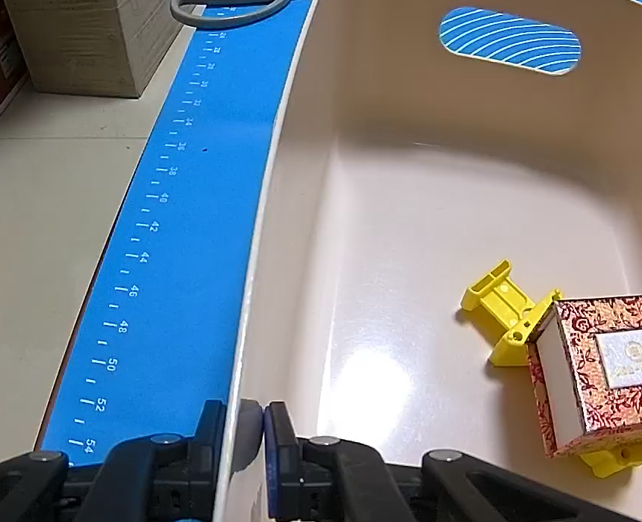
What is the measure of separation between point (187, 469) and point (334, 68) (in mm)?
219

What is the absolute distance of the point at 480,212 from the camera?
0.992ft

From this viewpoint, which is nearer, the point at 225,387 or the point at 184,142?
the point at 225,387

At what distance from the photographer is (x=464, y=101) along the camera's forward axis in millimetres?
307

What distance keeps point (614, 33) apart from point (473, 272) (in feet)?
0.509

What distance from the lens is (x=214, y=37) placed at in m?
0.386

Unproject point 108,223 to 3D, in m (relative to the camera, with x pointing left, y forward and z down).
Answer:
(0.338, 0.846, -0.062)

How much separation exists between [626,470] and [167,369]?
0.213 meters

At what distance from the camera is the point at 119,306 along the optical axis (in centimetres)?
25.6

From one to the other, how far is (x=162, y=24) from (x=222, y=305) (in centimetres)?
92.9

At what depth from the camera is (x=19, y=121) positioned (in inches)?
38.55

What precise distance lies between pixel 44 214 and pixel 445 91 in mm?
761

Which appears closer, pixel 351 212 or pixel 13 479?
pixel 13 479

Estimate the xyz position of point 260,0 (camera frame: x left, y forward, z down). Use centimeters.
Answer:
(4.3, 40.8, -20.7)

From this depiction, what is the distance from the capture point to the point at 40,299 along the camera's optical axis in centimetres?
75.9

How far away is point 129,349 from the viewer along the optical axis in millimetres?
243

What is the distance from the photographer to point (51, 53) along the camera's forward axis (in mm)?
935

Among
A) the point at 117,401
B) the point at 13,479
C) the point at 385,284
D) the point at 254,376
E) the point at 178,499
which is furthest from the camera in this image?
the point at 385,284

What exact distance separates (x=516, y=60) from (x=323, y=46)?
228 millimetres

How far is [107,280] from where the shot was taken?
10.39 inches

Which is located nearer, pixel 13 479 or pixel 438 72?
pixel 13 479

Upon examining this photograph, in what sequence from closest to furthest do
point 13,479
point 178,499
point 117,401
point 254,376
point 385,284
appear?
point 13,479 < point 178,499 < point 254,376 < point 117,401 < point 385,284

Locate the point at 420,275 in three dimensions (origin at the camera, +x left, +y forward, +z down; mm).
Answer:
(-50, 274, 7)
